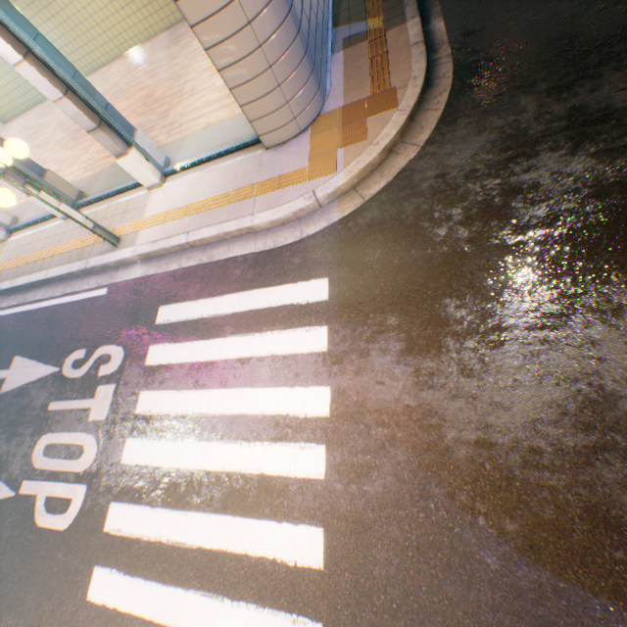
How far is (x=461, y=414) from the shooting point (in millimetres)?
3170

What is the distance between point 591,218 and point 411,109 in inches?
115

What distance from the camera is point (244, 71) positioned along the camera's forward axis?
14.9ft

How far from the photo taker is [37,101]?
12703 millimetres

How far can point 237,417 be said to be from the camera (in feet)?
13.6

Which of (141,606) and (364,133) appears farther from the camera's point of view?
(364,133)

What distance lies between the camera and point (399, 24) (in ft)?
18.7

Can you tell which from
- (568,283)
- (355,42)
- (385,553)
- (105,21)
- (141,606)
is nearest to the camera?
(385,553)

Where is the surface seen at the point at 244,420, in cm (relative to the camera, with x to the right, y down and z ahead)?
(-90, 140, 408)

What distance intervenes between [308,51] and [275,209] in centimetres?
251

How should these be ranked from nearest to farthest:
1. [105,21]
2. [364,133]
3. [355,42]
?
1. [364,133]
2. [355,42]
3. [105,21]

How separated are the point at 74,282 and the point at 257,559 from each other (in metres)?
6.78

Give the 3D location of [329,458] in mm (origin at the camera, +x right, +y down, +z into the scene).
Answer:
(180, 1622, 3496)

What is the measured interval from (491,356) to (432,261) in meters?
1.33

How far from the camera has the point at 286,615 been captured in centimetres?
309

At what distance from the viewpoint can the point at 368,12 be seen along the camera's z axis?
6.22 meters

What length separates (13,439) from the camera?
5734 millimetres

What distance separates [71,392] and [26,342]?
2.36 meters

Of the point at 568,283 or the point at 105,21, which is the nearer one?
the point at 568,283

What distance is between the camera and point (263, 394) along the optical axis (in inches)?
162

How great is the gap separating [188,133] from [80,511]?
7.49m

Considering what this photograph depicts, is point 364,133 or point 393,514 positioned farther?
point 364,133

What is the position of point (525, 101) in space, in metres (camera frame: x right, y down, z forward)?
(2.90, -2.90, 4.29)
